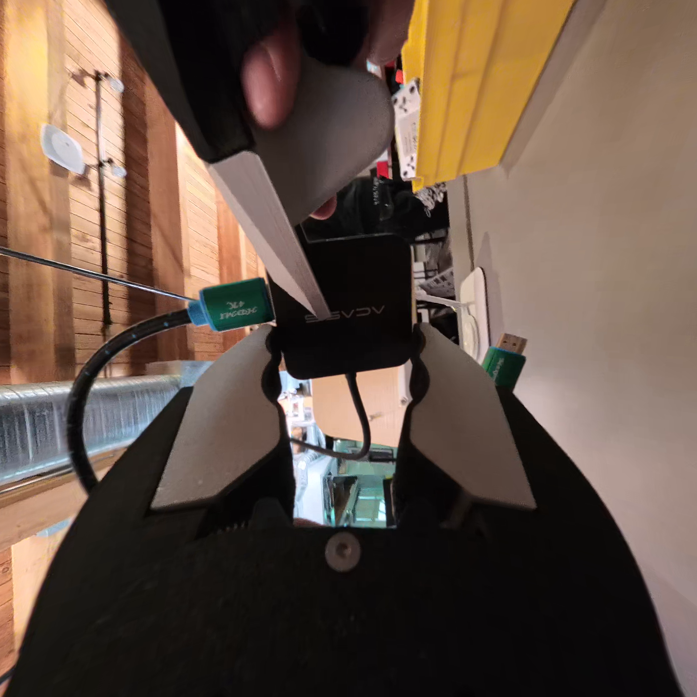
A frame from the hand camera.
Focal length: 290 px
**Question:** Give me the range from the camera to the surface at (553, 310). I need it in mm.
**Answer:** 258

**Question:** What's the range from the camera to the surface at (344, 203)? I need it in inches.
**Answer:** 67.1

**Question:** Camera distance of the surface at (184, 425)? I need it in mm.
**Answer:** 77

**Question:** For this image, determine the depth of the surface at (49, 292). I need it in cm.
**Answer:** 197.9

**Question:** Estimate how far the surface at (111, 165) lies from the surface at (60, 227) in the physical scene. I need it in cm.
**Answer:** 108.7

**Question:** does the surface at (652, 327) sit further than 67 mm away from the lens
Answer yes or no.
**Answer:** Yes.

